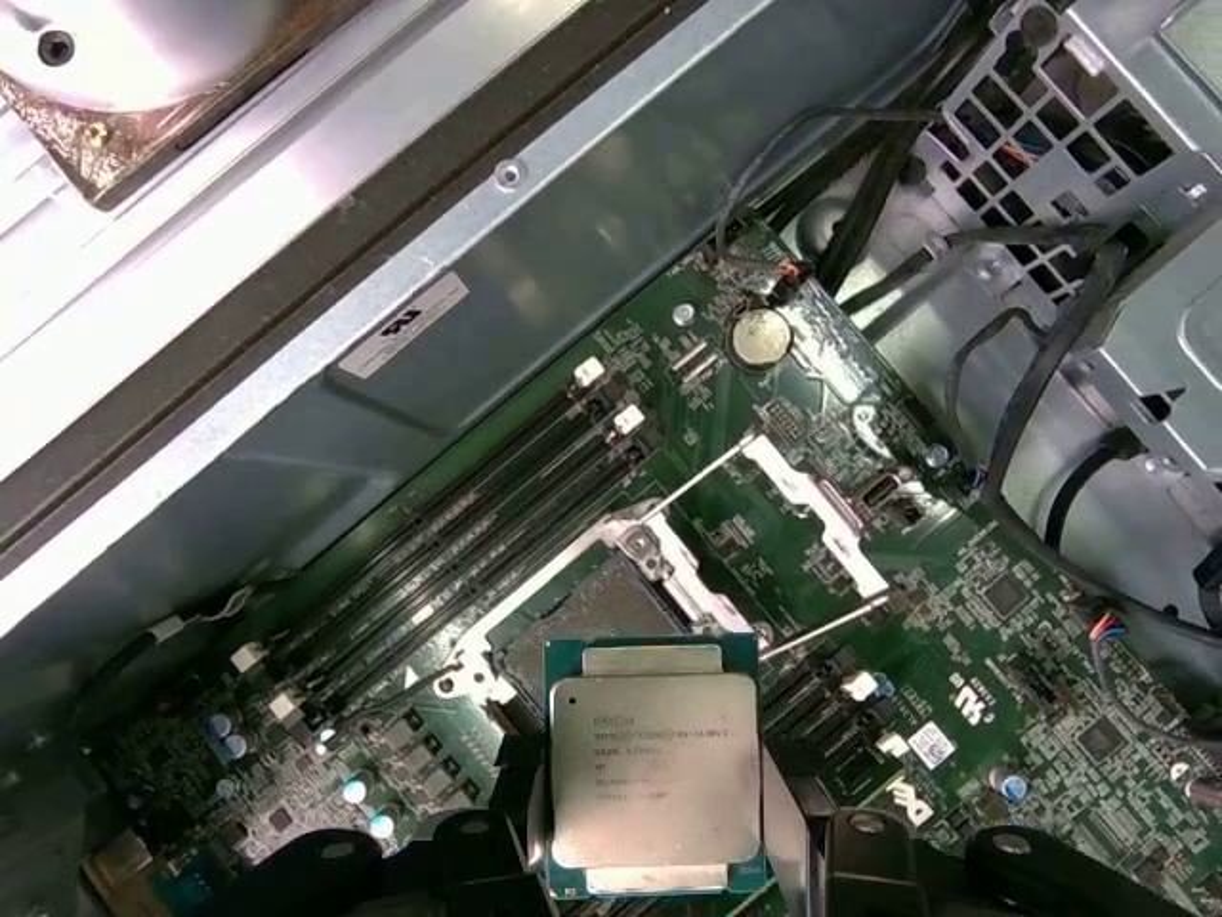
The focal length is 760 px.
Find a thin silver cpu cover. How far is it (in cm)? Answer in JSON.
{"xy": [655, 753], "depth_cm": 14.9}
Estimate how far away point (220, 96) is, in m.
0.294
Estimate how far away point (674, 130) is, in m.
0.160
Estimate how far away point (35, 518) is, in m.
0.117
